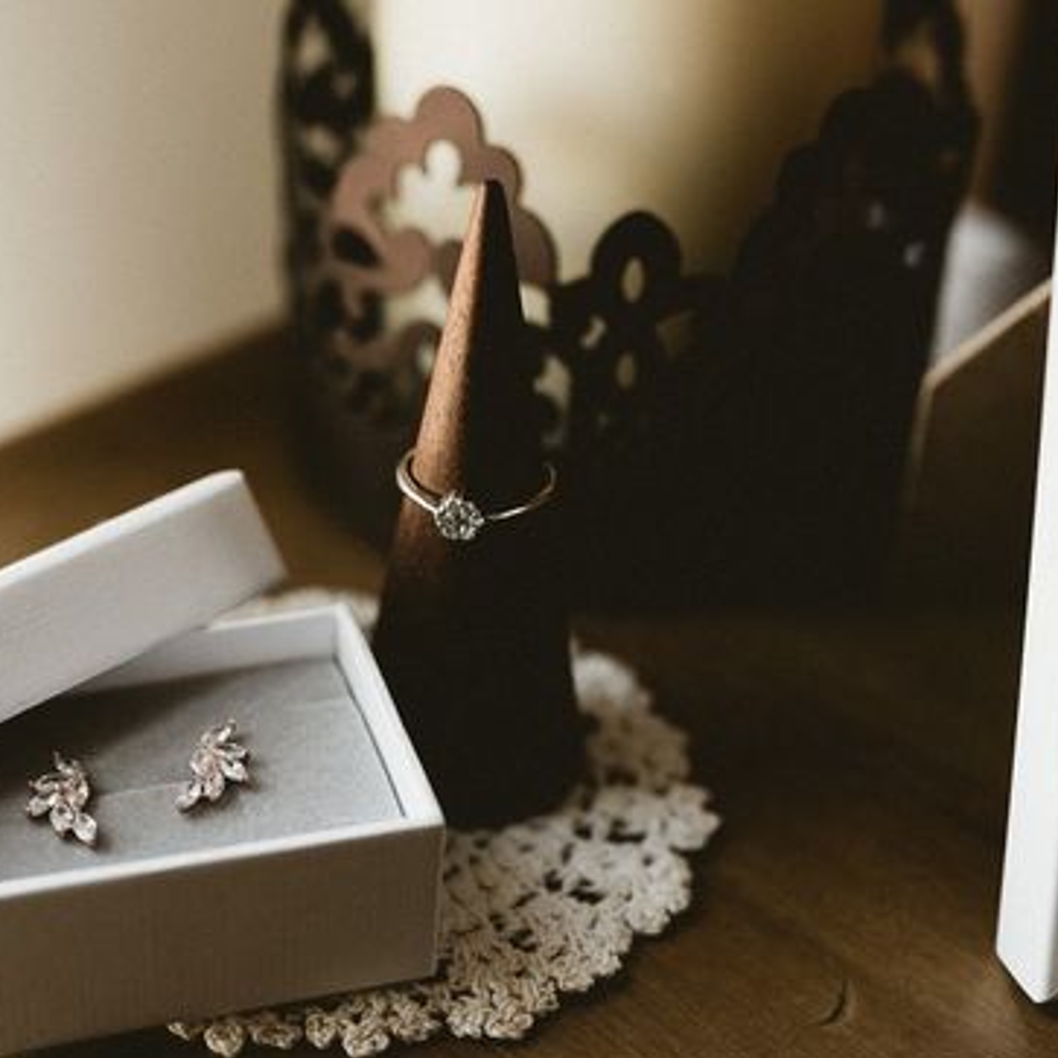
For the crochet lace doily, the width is 6.5 cm.
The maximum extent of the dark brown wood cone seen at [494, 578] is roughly 7.4 cm.
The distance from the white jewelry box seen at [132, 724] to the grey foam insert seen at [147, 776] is 1.1 cm.
